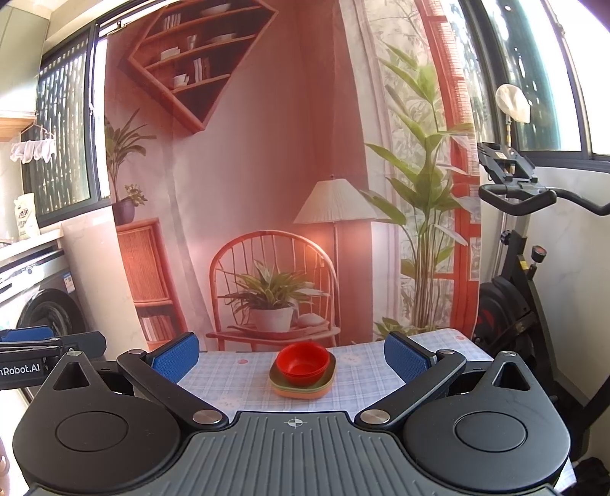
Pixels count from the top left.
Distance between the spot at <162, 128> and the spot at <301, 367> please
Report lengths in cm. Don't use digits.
eighty-one centimetres

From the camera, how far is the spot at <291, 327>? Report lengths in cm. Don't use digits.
ninety-three centimetres

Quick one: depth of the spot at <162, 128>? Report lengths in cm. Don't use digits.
seventy-six centimetres

